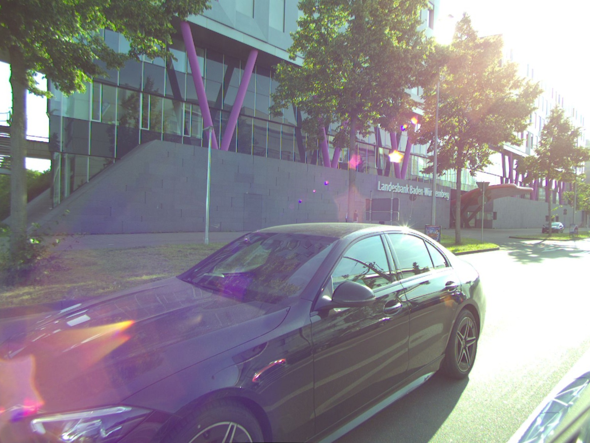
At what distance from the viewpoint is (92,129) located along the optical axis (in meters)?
19.2

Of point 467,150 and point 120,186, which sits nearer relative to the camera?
point 120,186

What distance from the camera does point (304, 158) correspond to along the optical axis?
2972 centimetres

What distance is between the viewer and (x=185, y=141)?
2283 cm

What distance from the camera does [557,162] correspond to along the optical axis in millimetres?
34675

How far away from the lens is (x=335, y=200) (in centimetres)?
2999

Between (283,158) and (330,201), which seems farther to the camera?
(330,201)

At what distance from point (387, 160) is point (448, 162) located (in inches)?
663

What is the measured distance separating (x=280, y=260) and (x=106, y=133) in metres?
19.4

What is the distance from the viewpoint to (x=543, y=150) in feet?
111

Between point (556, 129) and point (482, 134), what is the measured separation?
19.4 metres

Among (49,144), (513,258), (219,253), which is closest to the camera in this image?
(219,253)

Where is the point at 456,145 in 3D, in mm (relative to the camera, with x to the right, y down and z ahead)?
(9944, -4519, 23442)

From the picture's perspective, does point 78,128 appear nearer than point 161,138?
Yes

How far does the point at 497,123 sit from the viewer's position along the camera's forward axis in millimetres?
17659

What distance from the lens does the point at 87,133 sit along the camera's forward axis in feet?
62.5

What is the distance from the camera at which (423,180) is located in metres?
39.9

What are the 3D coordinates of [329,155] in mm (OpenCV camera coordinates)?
(3276, -6051, 35568)

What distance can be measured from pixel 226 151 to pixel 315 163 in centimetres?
812

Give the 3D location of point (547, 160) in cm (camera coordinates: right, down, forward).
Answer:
(2219, -517, 3401)

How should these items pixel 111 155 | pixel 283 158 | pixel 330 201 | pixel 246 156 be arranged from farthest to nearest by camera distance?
1. pixel 330 201
2. pixel 283 158
3. pixel 246 156
4. pixel 111 155

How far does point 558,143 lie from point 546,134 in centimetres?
323

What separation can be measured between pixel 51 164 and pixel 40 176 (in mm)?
14818
